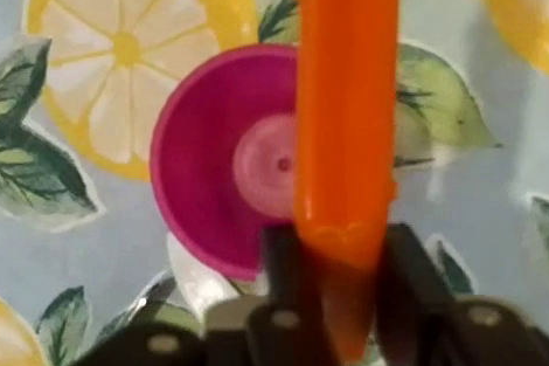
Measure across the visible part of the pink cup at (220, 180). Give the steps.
Actual span ≈ 5.6 cm
Edges: (217, 273), (226, 51)
Apparent span = √((226 - 217)² + (273 - 51)²) = 222 px
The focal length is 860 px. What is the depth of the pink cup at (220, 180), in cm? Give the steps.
Distance = focal length · actual span / apparent span = 860 · 5.6 / 222 = 21.7 cm
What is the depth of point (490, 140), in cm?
23.0
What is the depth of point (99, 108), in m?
0.260
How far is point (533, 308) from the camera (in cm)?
22.7
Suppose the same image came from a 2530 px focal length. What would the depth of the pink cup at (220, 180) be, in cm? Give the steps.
Distance = focal length · actual span / apparent span = 2530 · 5.6 / 222 = 63.8 cm
